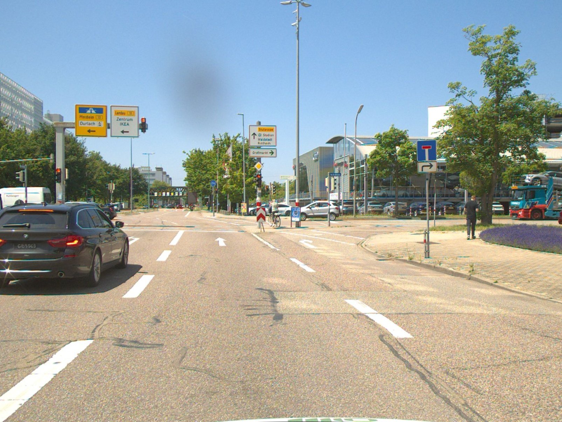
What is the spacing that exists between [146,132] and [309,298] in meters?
26.6

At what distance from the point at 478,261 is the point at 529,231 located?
6.61 metres

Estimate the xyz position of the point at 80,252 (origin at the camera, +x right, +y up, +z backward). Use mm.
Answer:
(-3382, -666, -9726)

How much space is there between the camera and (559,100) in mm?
32314

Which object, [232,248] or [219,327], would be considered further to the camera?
[232,248]

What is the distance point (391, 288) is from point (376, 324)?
138 inches

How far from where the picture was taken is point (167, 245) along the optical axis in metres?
20.5

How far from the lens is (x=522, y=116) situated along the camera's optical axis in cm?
3156

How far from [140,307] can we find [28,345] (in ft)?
7.91

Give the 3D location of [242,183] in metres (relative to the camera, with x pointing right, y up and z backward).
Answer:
(-4.32, 2.98, -63.37)

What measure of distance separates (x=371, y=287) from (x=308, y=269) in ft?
10.4

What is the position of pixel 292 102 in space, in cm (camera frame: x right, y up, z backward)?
(69, 637, -3500)

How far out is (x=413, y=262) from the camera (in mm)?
16555

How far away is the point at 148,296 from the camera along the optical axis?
9688mm

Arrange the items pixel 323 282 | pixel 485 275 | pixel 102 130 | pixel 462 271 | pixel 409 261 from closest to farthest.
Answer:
pixel 323 282, pixel 485 275, pixel 462 271, pixel 409 261, pixel 102 130

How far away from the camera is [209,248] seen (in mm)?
19867

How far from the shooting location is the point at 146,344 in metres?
6.38

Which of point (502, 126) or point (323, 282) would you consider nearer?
point (323, 282)

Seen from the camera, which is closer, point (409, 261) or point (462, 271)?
point (462, 271)

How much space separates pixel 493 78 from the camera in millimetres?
33003

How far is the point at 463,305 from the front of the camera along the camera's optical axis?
896 centimetres

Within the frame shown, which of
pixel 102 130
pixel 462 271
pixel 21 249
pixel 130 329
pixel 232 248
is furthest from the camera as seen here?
pixel 102 130

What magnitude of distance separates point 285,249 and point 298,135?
1833 centimetres
